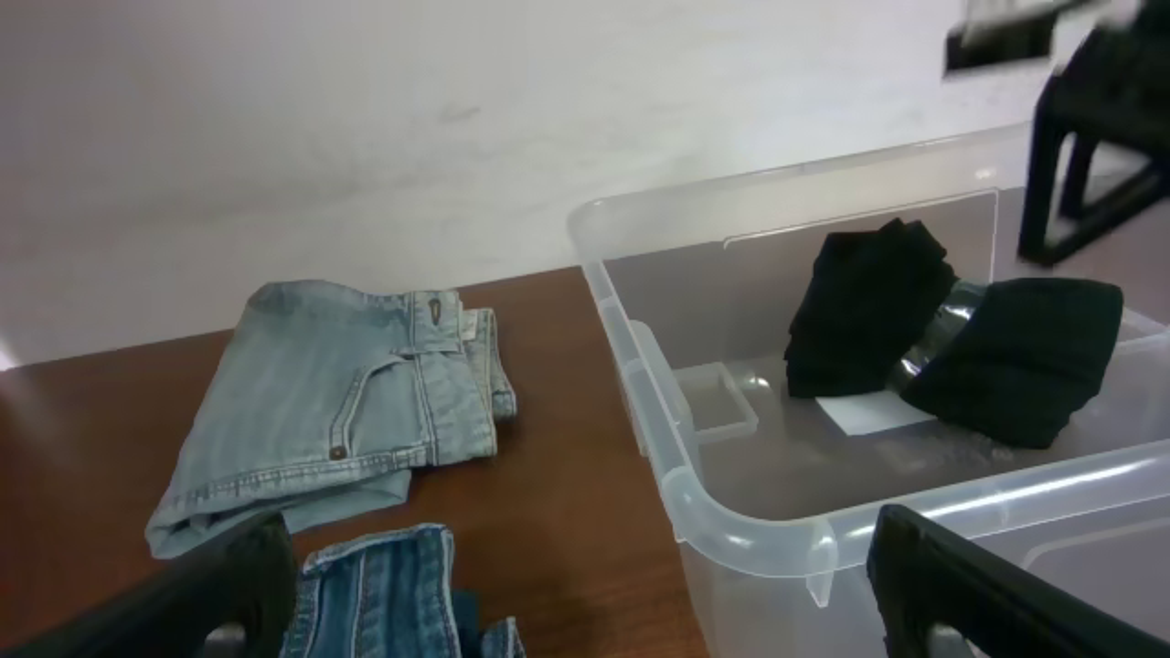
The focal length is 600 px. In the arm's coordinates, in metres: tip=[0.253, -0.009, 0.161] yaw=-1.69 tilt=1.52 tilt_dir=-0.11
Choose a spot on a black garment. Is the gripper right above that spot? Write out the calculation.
Black garment: pixel (1013, 375)
Going straight down, the gripper lands: below the picture
Offset right in the picture ~ 0.208 m
Offset up in the picture ~ 0.192 m
Picture right, in the arm's axes = (cos(yaw), sin(yaw)) = (cos(-1.69), sin(-1.69)) = (-0.119, -0.993)
Picture up, in the arm's axes = (-sin(yaw), cos(yaw)) = (0.993, -0.119)
Move = offset right * picture right + offset up * picture up = 0.208 * (-0.119, -0.993) + 0.192 * (0.993, -0.119) = (0.166, -0.229) m
New position = tip + move = (0.253, -0.009) + (0.166, -0.229) = (0.419, -0.238) m
Distance to move = sqrt(0.166**2 + (-0.229)**2) = 0.283 m
Lined up (within 0.02 m)? 0.283 >= 0.02, so no
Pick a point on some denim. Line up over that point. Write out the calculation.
Denim: pixel (359, 392)
Going straight down, the gripper lands: below the picture
Offset right in the picture ~ -0.172 m
Offset up in the picture ~ 0.257 m
Picture right, in the arm's axes = (cos(yaw), sin(yaw)) = (cos(-1.69), sin(-1.69)) = (-0.119, -0.993)
Picture up, in the arm's axes = (-sin(yaw), cos(yaw)) = (0.993, -0.119)
Move = offset right * picture right + offset up * picture up = -0.172 * (-0.119, -0.993) + 0.257 * (0.993, -0.119) = (0.276, 0.140) m
New position = tip + move = (0.253, -0.009) + (0.276, 0.140) = (0.529, 0.131) m
Distance to move = sqrt(0.276**2 + 0.140**2) = 0.309 m
Lined up before the move (within 0.02 m)? 0.309 >= 0.02, so no
